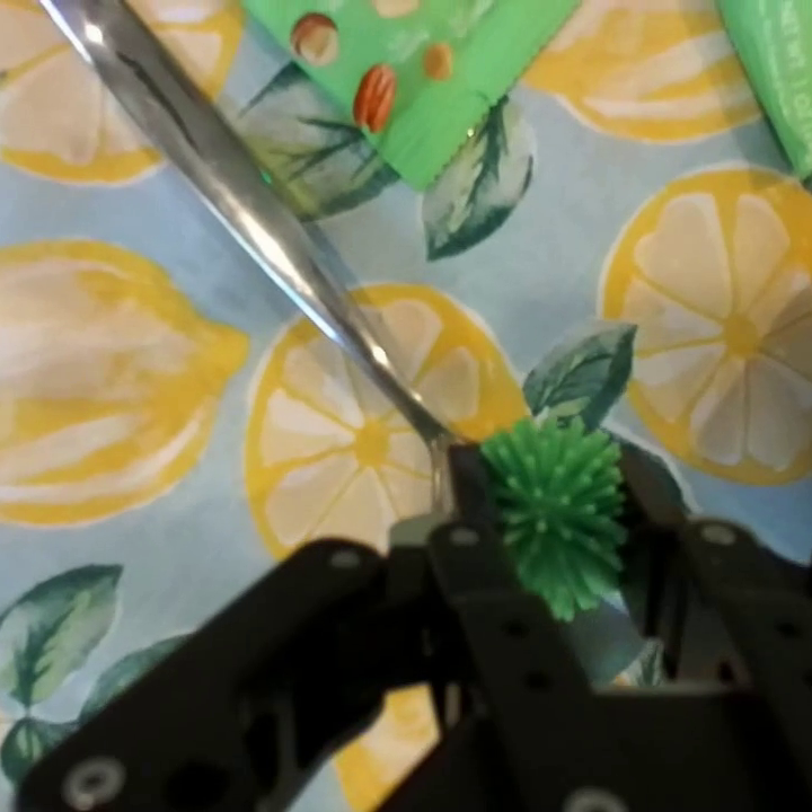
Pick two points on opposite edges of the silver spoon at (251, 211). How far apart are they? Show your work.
Actual span ≈ 1.4 cm
Edge pixels: (228, 231), (274, 193)
Span in pixels = √((274 - 228)² + (231 - 193)²) = 60 px
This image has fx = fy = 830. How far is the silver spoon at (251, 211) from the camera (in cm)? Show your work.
Distance from the camera = focal length × actual span / span in pixels = 830 × 1.4 / 60 = 19.4 cm
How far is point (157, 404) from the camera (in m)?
0.199
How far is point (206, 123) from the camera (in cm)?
19.0
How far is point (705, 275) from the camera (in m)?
0.208
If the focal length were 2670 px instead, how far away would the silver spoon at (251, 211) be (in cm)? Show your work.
Distance from the camera = focal length × actual span / span in pixels = 2670 × 1.4 / 60 = 62.3 cm
